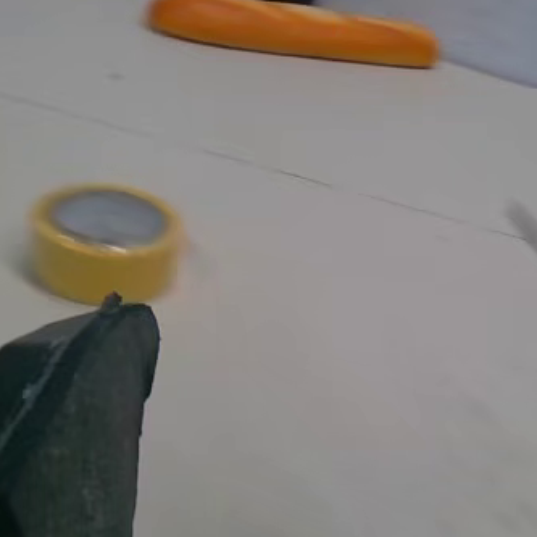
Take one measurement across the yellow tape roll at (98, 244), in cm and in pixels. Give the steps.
Physical span ≈ 4.7 cm
Edge pixels: (33, 248), (181, 240)
Span in the image = √((181 - 33)² + (248 - 240)²) = 148 px
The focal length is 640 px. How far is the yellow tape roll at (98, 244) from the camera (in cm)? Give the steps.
Distance from the camera = focal length · physical span / span in the image = 640 · 4.7 / 148 = 20.3 cm
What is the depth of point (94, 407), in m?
0.072
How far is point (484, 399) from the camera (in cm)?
20.9
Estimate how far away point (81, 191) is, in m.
0.227
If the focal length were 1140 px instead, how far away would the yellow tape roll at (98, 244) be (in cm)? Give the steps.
Distance from the camera = focal length · physical span / span in the image = 1140 · 4.7 / 148 = 36.2 cm
